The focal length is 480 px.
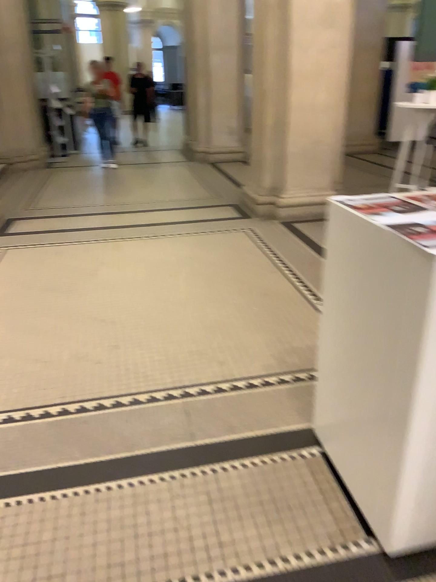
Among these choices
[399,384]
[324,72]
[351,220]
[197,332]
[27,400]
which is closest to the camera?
[399,384]

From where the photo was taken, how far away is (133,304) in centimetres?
325

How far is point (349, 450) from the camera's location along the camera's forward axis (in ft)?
5.67

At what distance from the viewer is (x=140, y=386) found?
2369mm

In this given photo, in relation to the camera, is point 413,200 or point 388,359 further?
point 413,200

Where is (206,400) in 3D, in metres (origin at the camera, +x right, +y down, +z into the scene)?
(-0.05, 0.54, 2.26)

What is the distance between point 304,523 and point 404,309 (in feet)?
2.75

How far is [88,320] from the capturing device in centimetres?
305

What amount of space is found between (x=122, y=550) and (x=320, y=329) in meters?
1.03

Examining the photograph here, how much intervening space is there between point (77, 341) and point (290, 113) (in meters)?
3.26

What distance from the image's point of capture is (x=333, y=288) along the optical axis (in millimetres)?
1721

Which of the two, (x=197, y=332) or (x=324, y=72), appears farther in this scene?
(x=324, y=72)

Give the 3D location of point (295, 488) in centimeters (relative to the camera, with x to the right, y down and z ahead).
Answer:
(29, 75, 177)

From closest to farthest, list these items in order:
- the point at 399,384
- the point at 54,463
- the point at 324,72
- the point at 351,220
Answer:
the point at 399,384 → the point at 351,220 → the point at 54,463 → the point at 324,72

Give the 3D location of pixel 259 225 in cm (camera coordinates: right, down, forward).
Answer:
(43, -61, 494)

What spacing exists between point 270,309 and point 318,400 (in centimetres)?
119

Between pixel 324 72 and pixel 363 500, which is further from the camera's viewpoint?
pixel 324 72

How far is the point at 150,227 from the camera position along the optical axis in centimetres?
494

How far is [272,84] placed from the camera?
4.97 metres

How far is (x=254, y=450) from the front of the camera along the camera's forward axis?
1954mm

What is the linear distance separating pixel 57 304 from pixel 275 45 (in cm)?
341

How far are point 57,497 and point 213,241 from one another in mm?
3049

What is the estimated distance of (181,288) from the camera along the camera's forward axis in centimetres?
348
